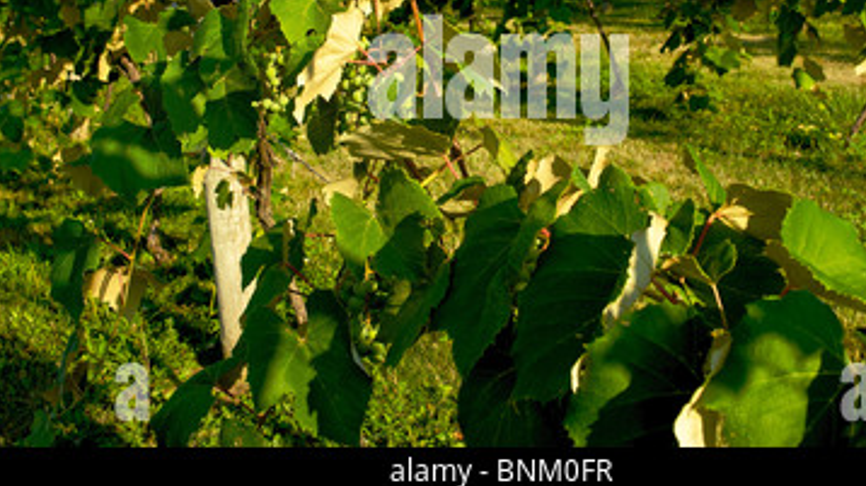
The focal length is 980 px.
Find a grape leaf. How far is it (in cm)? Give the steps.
Pixel: (489, 272)
Endpoints: (460, 373), (514, 189)
Size in pixels = √((514 - 460)² + (373 - 189)²) = 192 px
Physical size ≈ 13.6 cm
Depth = focal length · physical size / size in pixels = 980 · 13.6 / 192 = 69.4 cm
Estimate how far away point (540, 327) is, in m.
0.644
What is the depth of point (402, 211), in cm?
76.2
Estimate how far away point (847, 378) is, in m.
0.565
